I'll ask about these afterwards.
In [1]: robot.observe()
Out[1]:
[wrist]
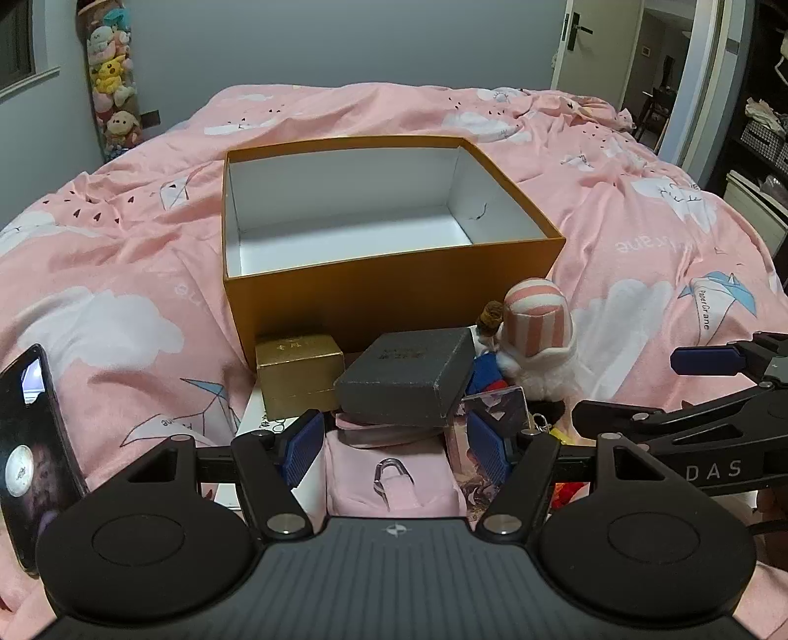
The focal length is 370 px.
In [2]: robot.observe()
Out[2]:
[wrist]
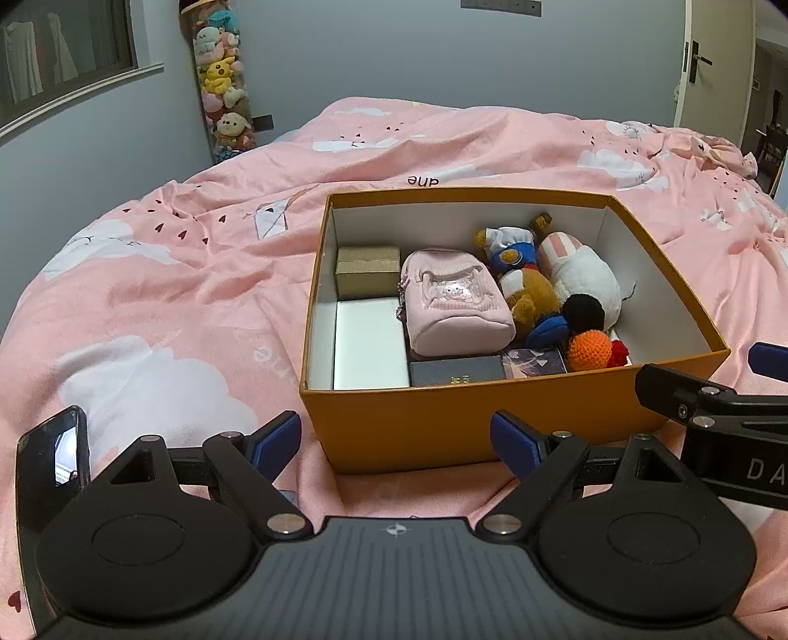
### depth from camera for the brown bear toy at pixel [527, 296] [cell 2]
about 29.9 centimetres

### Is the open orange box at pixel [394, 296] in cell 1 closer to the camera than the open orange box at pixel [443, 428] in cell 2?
no

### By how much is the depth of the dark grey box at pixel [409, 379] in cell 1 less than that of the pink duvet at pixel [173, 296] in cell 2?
7.9 centimetres

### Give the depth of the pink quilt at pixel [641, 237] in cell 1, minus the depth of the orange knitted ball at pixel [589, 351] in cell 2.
4.5 centimetres

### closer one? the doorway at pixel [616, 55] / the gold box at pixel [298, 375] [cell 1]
the gold box

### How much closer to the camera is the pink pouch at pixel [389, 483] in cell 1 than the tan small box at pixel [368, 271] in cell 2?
7.7 centimetres

